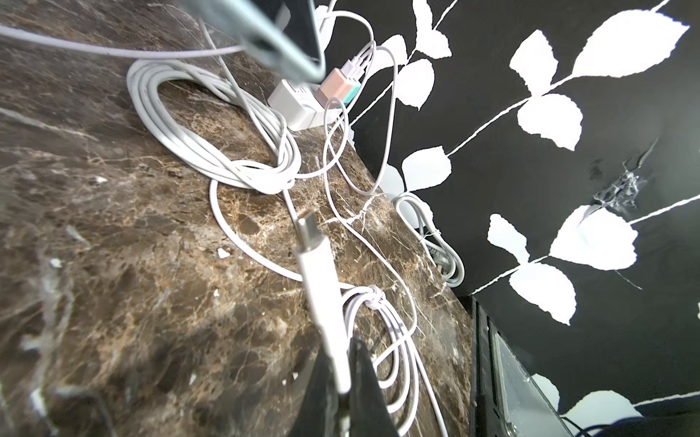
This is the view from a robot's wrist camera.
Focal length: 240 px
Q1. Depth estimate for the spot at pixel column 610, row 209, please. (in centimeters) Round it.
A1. 35

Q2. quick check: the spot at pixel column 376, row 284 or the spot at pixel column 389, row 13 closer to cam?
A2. spot at pixel column 376, row 284

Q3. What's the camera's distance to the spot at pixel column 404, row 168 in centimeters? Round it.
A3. 47

